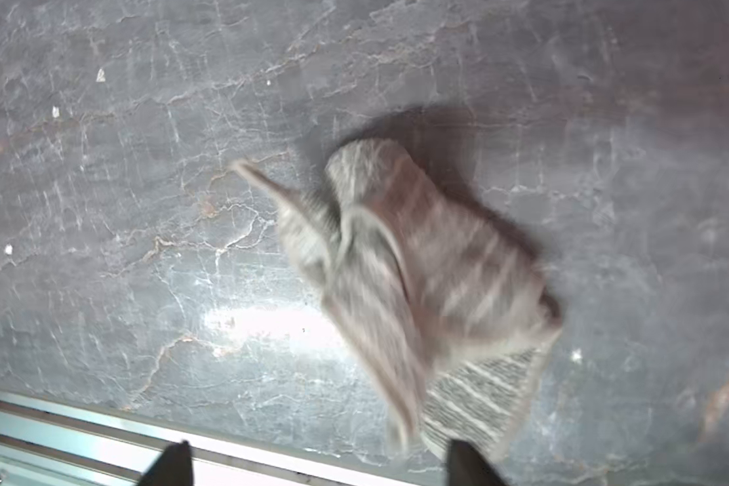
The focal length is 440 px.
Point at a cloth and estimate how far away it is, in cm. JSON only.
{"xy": [440, 313], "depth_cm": 22.1}
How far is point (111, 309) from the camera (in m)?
0.332
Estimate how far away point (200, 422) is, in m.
0.319
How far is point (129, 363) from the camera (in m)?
0.332
